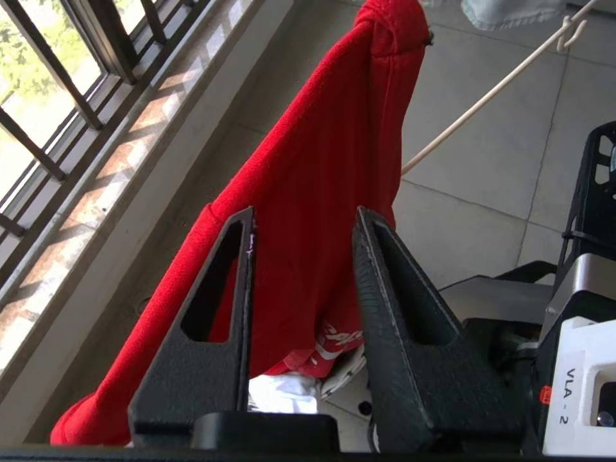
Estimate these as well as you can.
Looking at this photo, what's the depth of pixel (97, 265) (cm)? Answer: 83.1cm
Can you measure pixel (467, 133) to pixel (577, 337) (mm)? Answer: 844mm
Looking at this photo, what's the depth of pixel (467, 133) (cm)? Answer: 123.1cm
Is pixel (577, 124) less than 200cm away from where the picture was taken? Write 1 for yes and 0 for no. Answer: 1
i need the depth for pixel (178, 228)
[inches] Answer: 42.9in
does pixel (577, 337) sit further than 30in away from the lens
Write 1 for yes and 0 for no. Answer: 0
